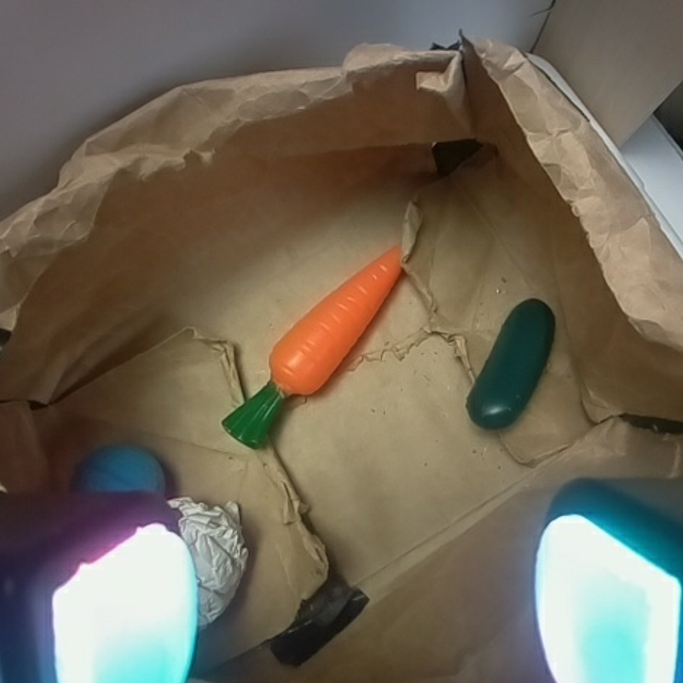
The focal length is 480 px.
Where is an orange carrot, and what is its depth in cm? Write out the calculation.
Pixel: (336, 321)
Endpoints: (231, 434), (400, 264)
Apparent span = √((400 - 231)² + (434 - 264)²) = 240 px
Physical span ≈ 11.0 cm
Depth = focal length × physical span / apparent span = 480 × 11.0 / 240 = 22.0 cm
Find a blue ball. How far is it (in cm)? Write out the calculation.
Pixel: (119, 468)
Endpoints: (78, 467), (164, 470)
Apparent span = √((164 - 78)² + (470 - 467)²) = 86 px
Physical span ≈ 3.5 cm
Depth = focal length × physical span / apparent span = 480 × 3.5 / 86 = 19.5 cm
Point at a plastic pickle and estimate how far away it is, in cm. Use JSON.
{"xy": [513, 364], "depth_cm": 20.6}
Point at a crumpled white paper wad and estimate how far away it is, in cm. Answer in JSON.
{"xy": [214, 529], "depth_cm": 19.2}
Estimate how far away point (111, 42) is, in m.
0.143
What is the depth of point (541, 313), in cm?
21.9
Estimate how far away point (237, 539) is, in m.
0.196
